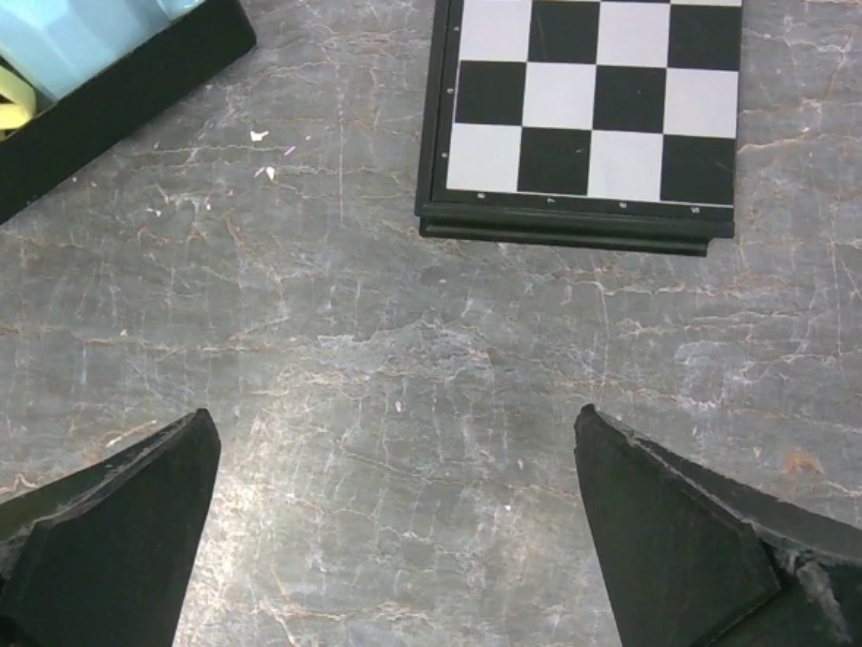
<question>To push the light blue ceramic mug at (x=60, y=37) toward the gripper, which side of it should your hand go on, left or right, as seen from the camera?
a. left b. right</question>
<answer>a</answer>
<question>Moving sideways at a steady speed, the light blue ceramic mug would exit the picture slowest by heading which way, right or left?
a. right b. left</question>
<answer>a</answer>
